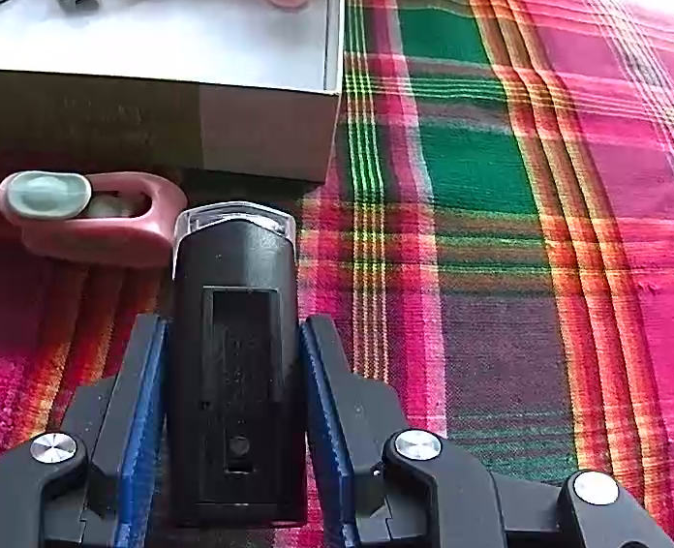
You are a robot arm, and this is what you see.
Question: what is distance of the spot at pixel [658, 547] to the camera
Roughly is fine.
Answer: Approximately 7 cm.

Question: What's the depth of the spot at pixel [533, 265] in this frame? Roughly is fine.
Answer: Approximately 17 cm.

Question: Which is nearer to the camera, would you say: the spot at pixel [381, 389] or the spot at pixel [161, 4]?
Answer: The spot at pixel [381, 389].

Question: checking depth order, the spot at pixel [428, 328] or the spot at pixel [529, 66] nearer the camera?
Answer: The spot at pixel [428, 328].

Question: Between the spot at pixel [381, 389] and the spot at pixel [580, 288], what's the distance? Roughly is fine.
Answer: Approximately 10 cm.

